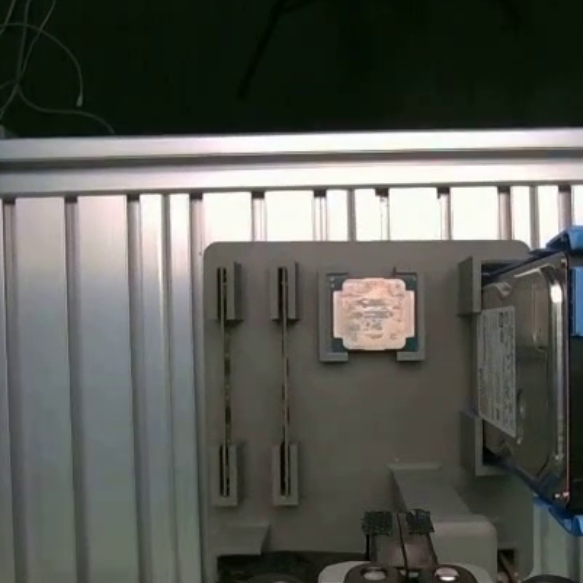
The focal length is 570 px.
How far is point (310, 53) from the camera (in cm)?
119.7
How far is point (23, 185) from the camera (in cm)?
36.3
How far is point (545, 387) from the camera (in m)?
0.23
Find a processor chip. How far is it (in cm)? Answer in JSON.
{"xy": [371, 308], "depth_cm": 34.6}
